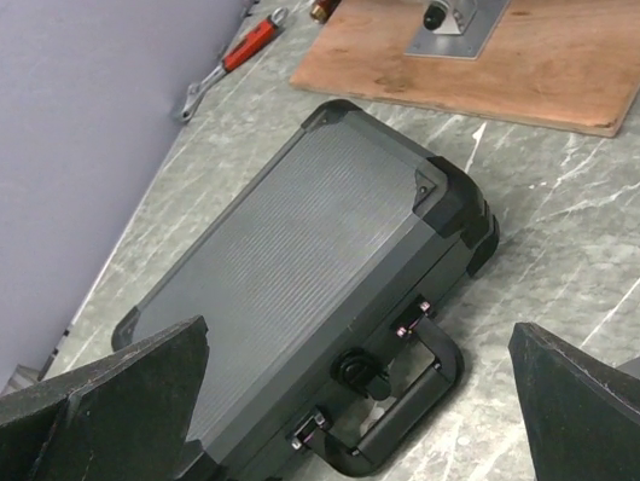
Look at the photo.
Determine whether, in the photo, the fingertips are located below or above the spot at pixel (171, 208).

Below.

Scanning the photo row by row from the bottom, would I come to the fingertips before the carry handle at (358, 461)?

No.

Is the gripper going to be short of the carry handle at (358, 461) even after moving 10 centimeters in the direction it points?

No.

